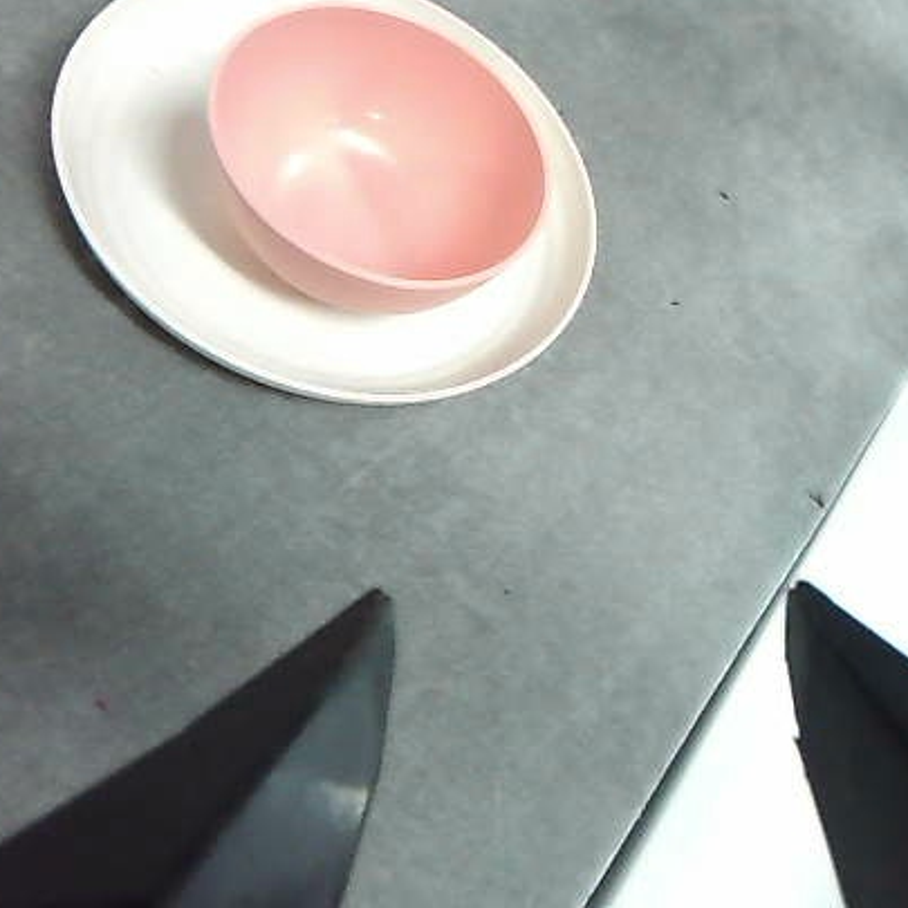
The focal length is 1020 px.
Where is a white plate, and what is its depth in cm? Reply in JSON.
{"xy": [144, 184], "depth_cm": 36.2}
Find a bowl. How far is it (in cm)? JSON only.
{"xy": [380, 155], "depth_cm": 41.3}
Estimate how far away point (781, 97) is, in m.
0.571
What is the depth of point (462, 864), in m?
0.308
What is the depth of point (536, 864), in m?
0.317
